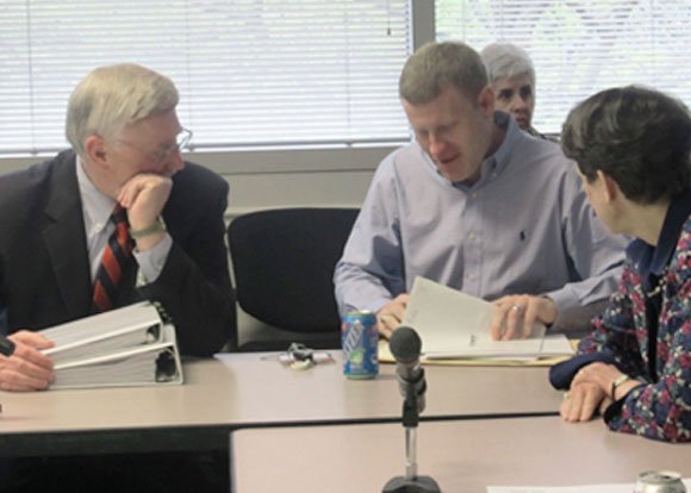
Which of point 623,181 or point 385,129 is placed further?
point 385,129

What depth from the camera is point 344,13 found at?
472 centimetres

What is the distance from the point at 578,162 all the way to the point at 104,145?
3.82 ft

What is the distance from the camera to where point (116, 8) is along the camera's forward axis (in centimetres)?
465

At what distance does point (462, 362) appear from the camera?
2.63 m

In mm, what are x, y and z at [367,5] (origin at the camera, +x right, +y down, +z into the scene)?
(87, -955, 4720)

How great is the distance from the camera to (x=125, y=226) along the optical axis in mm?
2820

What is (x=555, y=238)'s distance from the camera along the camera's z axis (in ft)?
10.1

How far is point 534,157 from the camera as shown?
316 centimetres

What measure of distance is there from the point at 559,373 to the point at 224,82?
2717 mm

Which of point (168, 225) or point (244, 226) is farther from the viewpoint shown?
point (244, 226)

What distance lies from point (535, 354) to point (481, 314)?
0.17m

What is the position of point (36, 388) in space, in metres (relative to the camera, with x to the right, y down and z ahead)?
(-0.63, 0.29, 2.45)

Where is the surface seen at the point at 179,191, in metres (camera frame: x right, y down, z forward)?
(-0.41, -0.14, 2.95)

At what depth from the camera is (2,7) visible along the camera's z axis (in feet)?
15.2

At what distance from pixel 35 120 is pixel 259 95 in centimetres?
89

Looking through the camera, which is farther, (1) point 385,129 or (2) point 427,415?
(1) point 385,129

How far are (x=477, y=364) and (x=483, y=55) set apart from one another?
213 cm

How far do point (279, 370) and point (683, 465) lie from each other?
1033 mm

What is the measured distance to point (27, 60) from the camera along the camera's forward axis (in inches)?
184

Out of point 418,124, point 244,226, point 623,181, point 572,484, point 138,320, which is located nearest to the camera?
point 572,484

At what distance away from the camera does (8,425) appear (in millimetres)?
2169

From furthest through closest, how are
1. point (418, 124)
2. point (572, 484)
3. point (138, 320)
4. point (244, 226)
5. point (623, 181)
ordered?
1. point (244, 226)
2. point (418, 124)
3. point (138, 320)
4. point (623, 181)
5. point (572, 484)
